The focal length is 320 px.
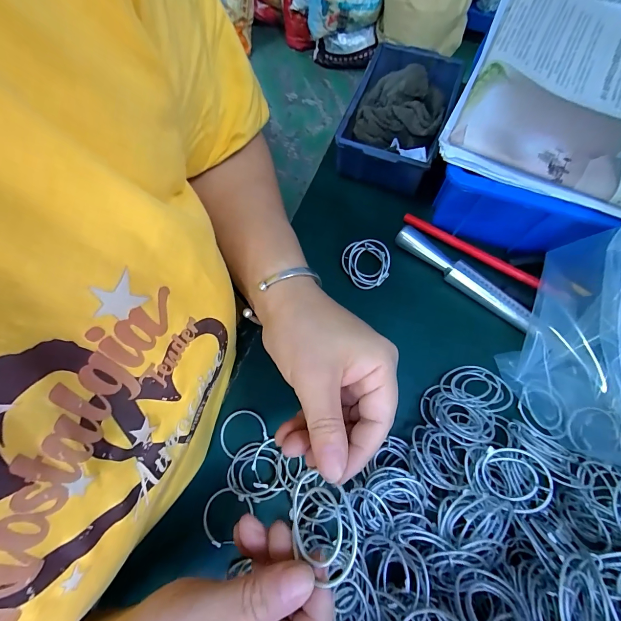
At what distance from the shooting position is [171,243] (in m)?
0.15

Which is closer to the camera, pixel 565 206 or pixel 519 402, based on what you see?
pixel 565 206

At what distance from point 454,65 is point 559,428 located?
1.191ft

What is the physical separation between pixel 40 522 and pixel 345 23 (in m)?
1.61

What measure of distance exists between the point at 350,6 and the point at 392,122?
4.101ft

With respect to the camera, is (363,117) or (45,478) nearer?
(45,478)

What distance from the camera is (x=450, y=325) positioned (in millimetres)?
310

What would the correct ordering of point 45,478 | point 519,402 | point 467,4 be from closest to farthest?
point 45,478
point 519,402
point 467,4

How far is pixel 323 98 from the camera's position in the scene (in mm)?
1328

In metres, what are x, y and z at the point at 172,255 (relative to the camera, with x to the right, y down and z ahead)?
(-0.065, -0.026, 0.152)

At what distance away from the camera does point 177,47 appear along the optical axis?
151 mm

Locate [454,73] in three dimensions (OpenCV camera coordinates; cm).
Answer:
(15.0, -24.7, 33.7)

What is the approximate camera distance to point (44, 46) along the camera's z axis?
99mm

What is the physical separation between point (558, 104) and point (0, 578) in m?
0.43

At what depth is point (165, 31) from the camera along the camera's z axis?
5.54 inches

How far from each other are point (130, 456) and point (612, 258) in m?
0.31

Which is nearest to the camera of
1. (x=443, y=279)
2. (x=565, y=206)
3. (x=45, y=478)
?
(x=45, y=478)

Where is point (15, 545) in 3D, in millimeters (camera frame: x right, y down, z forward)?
(-120, 96, 131)

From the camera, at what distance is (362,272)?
321mm

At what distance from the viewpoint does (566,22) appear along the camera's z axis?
0.27 meters

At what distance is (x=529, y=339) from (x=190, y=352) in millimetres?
282

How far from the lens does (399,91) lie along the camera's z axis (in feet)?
1.05

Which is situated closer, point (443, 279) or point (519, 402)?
point (519, 402)
